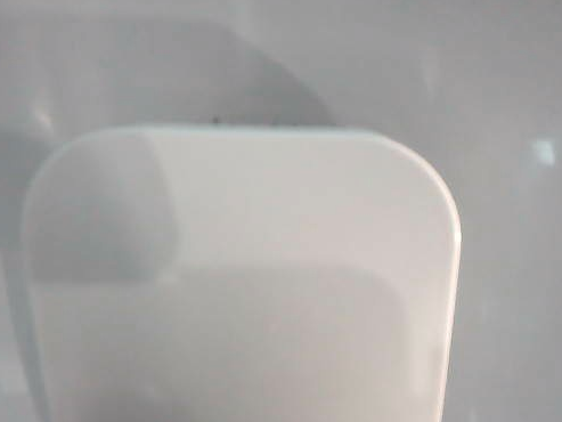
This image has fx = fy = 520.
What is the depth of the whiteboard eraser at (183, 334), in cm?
8.0
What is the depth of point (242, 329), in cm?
7.9
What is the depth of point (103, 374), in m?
0.080
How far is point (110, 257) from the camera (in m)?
0.076
